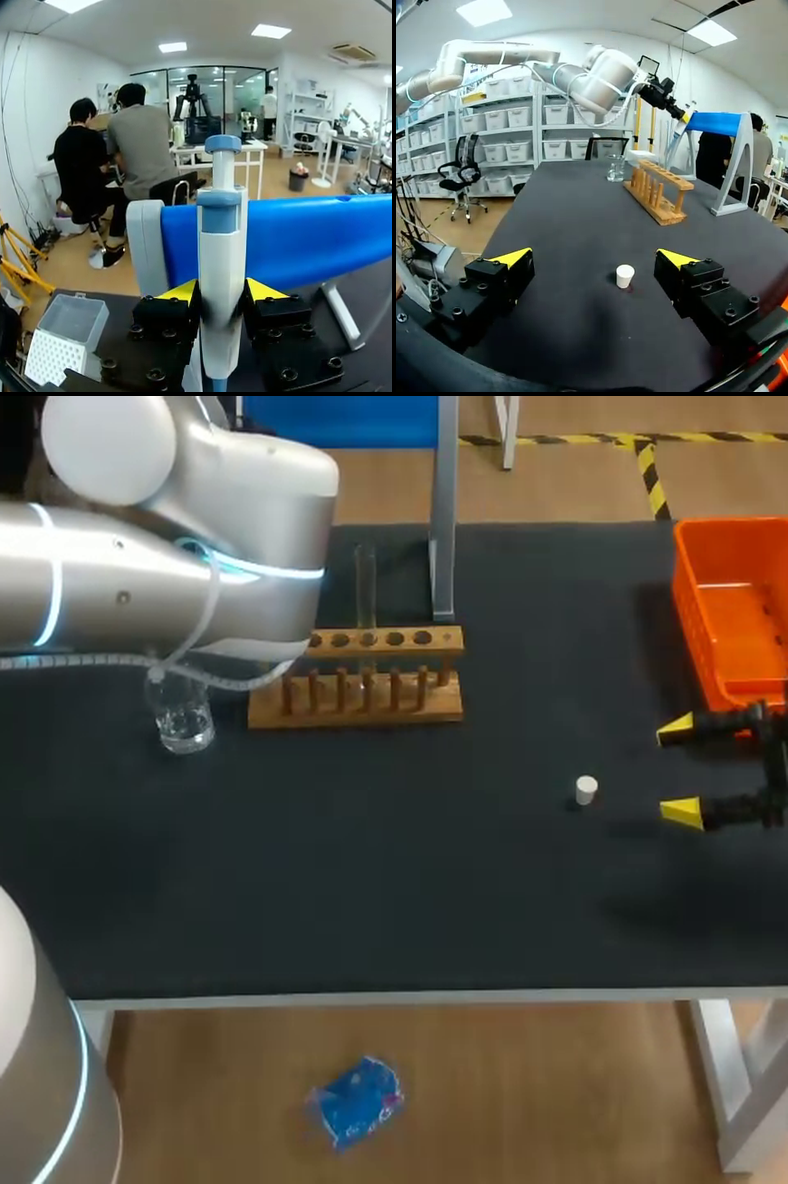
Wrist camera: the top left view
Prompt: How far off is the pipette located at x=220, y=281 from the point at x=341, y=67 in feet?
Response: 18.5 ft.

Prompt: Tell me the distance from the viewpoint to the point at x=298, y=311. In feet, please.
Response: 0.2 ft.

Prompt: Find the distance between the pipette located at x=220, y=281 and the camera. In feet, please.
Response: 0.3 ft.

